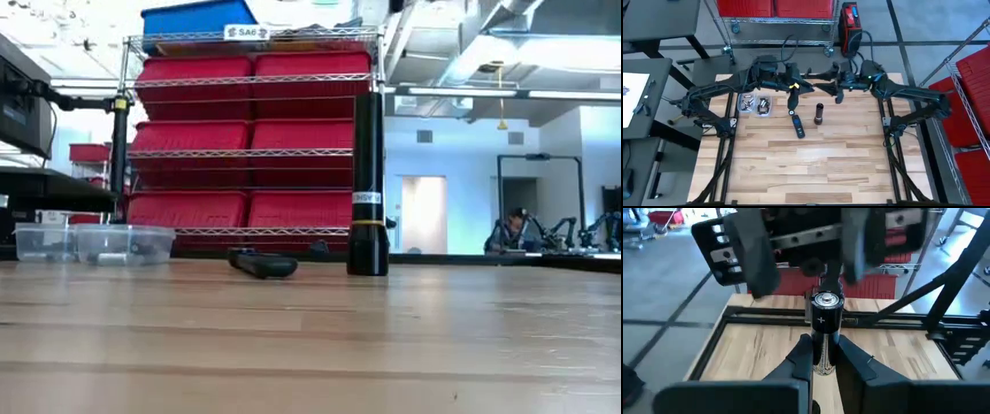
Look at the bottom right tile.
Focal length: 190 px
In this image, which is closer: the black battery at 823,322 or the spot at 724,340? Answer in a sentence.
From the camera's viewpoint, the closer of the black battery at 823,322 and the spot at 724,340 is the black battery at 823,322.

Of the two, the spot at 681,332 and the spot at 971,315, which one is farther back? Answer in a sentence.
Comparing the spot at 971,315 and the spot at 681,332, the more distant object is the spot at 681,332.

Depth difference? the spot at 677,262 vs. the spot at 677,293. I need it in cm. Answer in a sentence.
Subtracting the depth of the spot at 677,293 from that of the spot at 677,262 gives 49.5 cm.

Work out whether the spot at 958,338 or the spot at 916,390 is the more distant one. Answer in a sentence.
Of the spot at 958,338 and the spot at 916,390, the camera is farther from the spot at 958,338.

